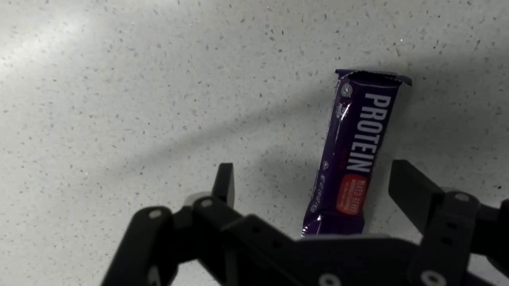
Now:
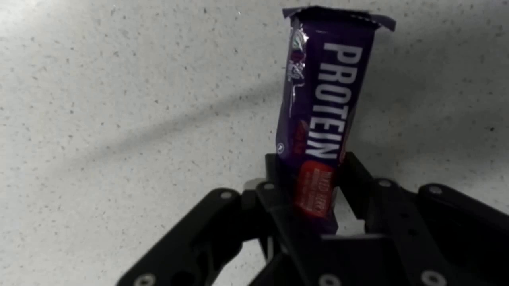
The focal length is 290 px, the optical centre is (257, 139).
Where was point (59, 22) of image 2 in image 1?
[141, 104]
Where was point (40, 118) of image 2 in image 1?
[113, 178]
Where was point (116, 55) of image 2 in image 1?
[185, 129]
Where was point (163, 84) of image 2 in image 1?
[222, 151]
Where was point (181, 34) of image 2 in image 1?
[240, 113]
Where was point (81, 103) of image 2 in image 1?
[150, 166]
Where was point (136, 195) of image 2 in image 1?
hidden
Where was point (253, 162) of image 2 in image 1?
[294, 214]
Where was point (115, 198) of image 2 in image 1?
hidden
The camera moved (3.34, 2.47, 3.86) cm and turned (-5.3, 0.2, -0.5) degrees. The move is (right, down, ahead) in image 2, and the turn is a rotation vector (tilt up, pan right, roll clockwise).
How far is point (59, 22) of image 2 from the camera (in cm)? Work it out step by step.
Match in image 1: (141, 104)
Lens distortion: small
Corrected for the turn = (141, 104) rotated by (5.3, -0.2, 0.5) degrees = (138, 75)
Parallax in x = 138 - 59 = 79 px
Pixels from centre = 138 - 257 = -119 px
Depth = (focal length * move right - pixels from centre * move ahead) / parallax = (290 * 3.34 - (-119) * 3.86) / 79 = (968.6 - (-459.34)) / 79 = 1427.94 / 79 = 18.1 cm
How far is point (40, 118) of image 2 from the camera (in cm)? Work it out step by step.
Match in image 1: (113, 178)
Lens distortion: small
Corrected for the turn = (113, 178) rotated by (5.3, -0.2, 0.5) degrees = (113, 150)
Parallax in x = 113 - 40 = 73 px
Pixels from centre = 113 - 257 = -144 px
Depth = (focal length * move right - pixels from centre * move ahead) / parallax = (290 * 3.34 - (-144) * 3.86) / 73 = (968.6 - (-555.84)) / 73 = 1524.44 / 73 = 20.9 cm
